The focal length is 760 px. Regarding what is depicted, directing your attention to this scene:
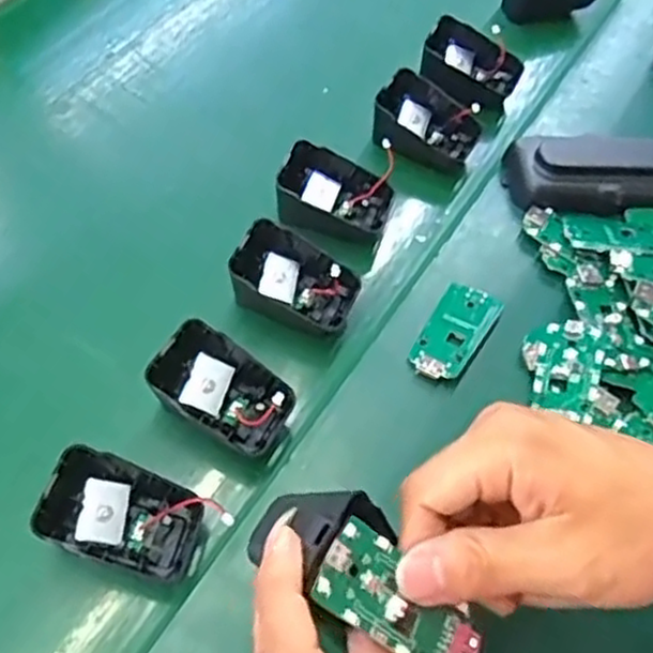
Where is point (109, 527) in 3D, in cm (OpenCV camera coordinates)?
(-9.8, 9.0, 34.5)

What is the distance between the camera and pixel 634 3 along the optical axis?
587 millimetres

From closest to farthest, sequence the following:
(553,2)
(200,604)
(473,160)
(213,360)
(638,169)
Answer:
(200,604) < (213,360) < (638,169) < (473,160) < (553,2)

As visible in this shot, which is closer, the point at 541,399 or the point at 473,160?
the point at 541,399

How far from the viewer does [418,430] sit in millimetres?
391

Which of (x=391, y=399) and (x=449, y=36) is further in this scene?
(x=449, y=36)

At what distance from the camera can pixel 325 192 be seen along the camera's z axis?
1.512 ft

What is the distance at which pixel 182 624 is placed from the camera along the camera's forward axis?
0.345 meters

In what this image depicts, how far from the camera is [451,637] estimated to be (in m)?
0.278

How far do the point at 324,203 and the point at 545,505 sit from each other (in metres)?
0.245

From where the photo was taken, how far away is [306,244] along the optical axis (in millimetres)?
424

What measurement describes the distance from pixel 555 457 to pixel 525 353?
14.8cm

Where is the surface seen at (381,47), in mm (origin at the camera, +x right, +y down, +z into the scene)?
(106, -536, 1424)

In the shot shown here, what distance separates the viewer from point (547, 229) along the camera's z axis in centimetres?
45.1

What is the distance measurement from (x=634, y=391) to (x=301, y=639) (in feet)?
0.786

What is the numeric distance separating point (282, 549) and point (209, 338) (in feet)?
0.486

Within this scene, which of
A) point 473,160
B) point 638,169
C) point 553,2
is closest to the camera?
point 638,169

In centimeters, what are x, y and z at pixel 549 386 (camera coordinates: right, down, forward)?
(11.4, 3.0, 39.8)

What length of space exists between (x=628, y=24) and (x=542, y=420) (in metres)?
0.424

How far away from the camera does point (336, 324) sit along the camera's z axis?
16.27 inches

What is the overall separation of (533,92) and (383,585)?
15.34 inches

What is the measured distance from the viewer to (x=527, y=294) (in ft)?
1.439

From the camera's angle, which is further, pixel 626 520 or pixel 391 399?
pixel 391 399
